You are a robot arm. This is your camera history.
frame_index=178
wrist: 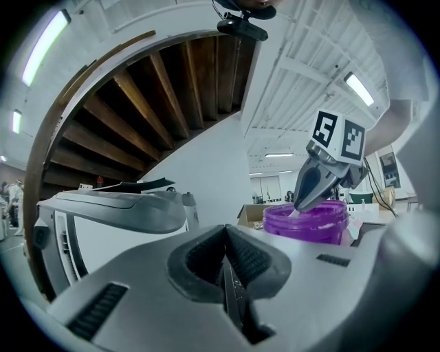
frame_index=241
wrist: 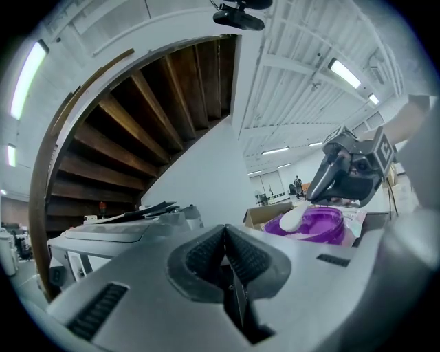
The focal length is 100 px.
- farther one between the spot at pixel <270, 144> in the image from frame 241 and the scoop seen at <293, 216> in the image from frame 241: The spot at pixel <270, 144> in the image from frame 241.
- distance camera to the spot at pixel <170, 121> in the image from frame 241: 1.07 meters.
